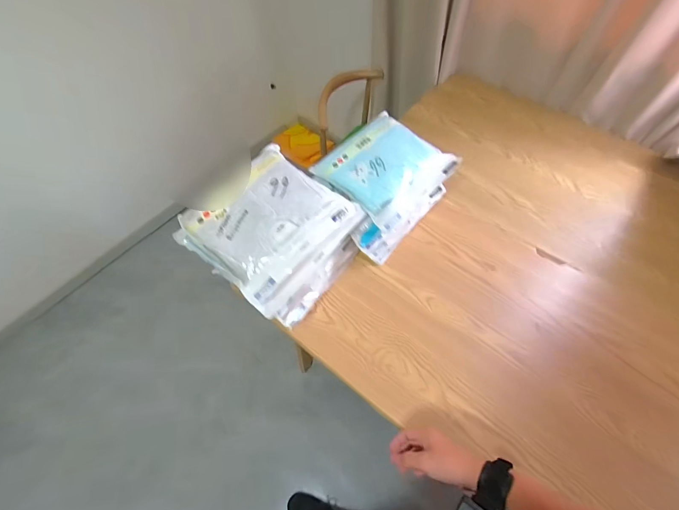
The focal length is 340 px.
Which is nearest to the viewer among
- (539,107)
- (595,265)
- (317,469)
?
(595,265)

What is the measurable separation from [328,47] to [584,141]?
1.443 metres

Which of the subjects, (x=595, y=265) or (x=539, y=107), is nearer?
(x=595, y=265)

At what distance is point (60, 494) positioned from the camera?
1.414m

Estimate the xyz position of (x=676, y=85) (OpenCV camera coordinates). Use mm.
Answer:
(947, -476, 915)

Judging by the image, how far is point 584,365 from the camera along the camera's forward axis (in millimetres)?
746

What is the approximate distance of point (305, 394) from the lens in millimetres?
1486

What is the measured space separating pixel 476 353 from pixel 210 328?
4.185ft

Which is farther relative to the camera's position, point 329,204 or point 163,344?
point 163,344

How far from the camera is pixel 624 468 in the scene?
649 mm

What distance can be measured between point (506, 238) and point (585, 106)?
1.959 ft

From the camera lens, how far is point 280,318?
749 mm

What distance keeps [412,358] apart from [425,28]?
115.3 centimetres

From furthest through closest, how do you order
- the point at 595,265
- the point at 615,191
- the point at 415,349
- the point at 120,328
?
the point at 120,328 → the point at 615,191 → the point at 595,265 → the point at 415,349

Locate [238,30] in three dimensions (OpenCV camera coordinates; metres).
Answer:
(-0.519, -1.162, 1.747)

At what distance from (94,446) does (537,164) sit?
6.713 ft

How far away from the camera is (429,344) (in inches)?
30.80

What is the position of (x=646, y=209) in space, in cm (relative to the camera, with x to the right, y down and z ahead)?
(87.9, -13.0, 93.9)

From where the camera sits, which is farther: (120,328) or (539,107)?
(120,328)

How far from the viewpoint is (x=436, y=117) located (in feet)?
3.807

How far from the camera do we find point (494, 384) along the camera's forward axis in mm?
733

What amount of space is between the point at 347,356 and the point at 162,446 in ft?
3.965

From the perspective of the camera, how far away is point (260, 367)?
156.9 cm
